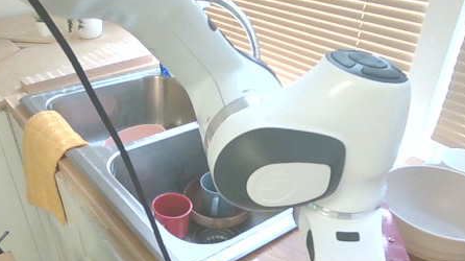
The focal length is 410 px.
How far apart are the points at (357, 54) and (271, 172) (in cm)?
12.4
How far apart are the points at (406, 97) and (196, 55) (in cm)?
18.7
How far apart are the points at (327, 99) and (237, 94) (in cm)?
8.2
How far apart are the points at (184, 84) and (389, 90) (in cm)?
19.1
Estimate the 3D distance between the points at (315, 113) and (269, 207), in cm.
8.5
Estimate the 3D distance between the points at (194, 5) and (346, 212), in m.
0.233
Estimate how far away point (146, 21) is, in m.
0.350
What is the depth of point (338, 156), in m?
0.330
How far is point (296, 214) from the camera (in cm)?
43.1
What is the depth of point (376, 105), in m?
0.321
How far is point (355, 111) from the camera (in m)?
0.323
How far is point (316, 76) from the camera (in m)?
0.332
